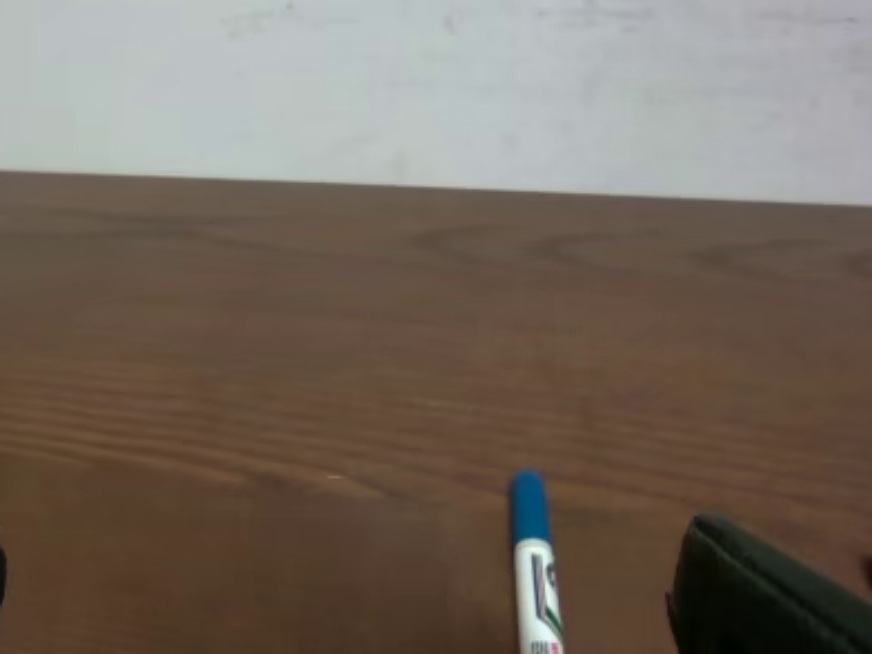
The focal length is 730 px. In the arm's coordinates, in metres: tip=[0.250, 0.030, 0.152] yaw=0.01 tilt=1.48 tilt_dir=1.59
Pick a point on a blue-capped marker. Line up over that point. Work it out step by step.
Blue-capped marker: at (534, 568)
Spot straight below the gripper: below the image
Gap right in the image ≈ 0.073 m
Gap up in the image ≈ 0.112 m
Image right, in the arm's axes = (cos(yaw), sin(yaw)) = (cos(0.01), sin(0.01)) = (1.000, 0.010)
Image up, in the arm's axes = (-sin(yaw), cos(yaw)) = (-0.010, 1.000)
Move = gap right × image right + gap up × image up = 0.073 × (1.000, 0.010) + 0.112 × (-0.010, 1.000) = (0.072, 0.113) m
Goal = tip + move = (0.250, 0.030) + (0.072, 0.113) = (0.322, 0.143) m
Distance to move = √(0.072² + 0.113²) = 0.134 m
Already lined up (within 0.02 m)? 0.134 ≥ 0.02, so no
